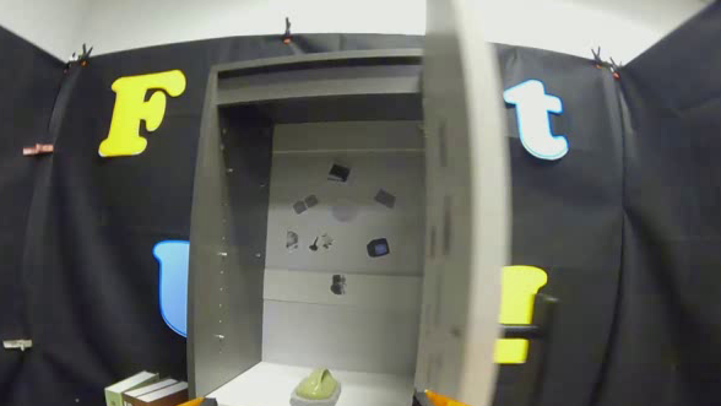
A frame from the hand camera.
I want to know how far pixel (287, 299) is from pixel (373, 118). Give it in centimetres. Approx. 49.4 centimetres.
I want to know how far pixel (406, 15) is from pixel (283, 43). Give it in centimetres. Approx. 41.6 centimetres.
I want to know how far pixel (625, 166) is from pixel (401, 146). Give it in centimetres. Approx. 71.5 centimetres.
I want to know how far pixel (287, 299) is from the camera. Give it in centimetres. Approx. 84.2 centimetres.
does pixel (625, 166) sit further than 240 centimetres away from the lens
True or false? False.
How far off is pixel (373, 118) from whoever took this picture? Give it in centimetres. Approx. 87.0 centimetres.
